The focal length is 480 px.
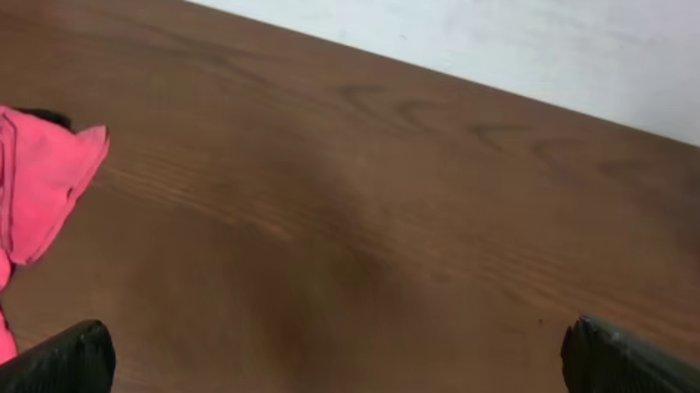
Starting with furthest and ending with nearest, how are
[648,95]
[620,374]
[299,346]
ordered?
[648,95] > [299,346] > [620,374]

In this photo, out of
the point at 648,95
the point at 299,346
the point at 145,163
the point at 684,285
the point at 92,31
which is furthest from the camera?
the point at 648,95

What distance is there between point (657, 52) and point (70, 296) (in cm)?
77.5

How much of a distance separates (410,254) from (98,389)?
19.02 inches

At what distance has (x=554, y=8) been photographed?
2.062 feet

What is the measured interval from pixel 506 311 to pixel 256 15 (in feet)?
1.801

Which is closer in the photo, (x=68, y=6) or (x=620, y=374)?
(x=620, y=374)

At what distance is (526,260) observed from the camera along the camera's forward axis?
1.920ft

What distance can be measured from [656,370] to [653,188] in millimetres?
737

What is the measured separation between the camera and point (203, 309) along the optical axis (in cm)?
48.0

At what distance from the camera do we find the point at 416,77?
0.730 metres

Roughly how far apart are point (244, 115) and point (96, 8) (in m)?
0.299

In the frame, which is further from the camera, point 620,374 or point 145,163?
point 145,163

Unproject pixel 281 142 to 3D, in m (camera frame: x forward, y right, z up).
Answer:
(0.613, -0.088, 0.070)

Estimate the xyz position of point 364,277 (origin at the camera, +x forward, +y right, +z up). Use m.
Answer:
(0.532, 0.016, -0.088)

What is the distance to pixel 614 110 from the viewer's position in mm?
744

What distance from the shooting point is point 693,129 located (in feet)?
2.448

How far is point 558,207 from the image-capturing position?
2.105ft

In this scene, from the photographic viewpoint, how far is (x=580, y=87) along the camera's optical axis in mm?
722

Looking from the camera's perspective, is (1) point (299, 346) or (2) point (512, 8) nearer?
(1) point (299, 346)

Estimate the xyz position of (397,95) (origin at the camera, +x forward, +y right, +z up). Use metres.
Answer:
(0.700, 0.069, 0.149)

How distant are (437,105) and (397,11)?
0.147 meters

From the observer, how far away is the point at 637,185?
692 millimetres
